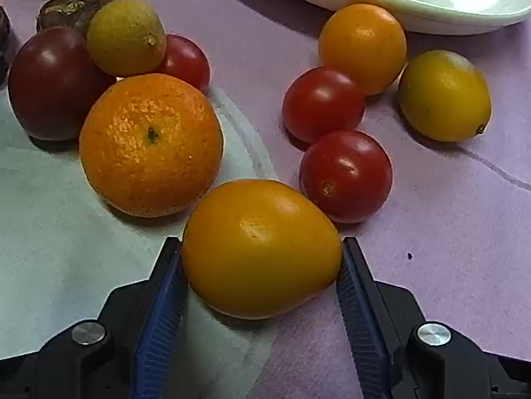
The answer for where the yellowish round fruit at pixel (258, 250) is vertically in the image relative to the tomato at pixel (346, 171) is down.
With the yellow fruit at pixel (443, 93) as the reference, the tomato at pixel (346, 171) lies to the left in the picture.
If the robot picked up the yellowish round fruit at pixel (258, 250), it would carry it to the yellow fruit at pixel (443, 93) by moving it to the right in the frame.
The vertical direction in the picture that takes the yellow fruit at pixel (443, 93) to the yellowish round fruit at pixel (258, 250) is down.
